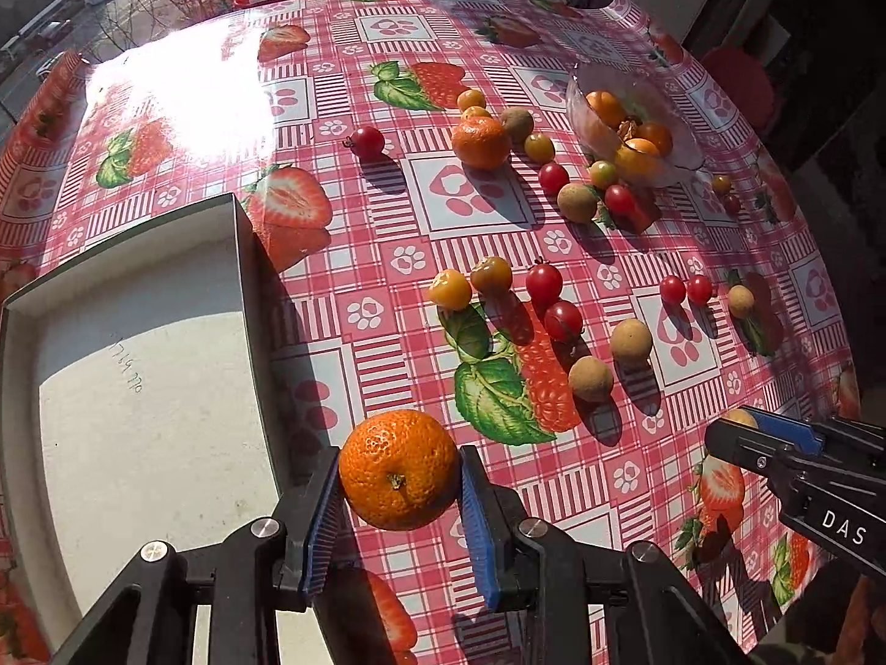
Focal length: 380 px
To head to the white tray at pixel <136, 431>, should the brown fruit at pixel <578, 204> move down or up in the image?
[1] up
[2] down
2
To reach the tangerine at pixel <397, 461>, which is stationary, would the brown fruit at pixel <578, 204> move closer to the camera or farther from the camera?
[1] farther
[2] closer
2
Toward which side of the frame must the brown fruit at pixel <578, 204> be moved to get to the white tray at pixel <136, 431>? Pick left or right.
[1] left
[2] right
1
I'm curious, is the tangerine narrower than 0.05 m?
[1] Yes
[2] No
1
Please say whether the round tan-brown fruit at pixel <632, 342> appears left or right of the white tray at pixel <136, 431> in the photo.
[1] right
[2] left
1
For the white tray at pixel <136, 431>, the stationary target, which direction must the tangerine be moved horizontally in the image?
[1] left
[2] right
1
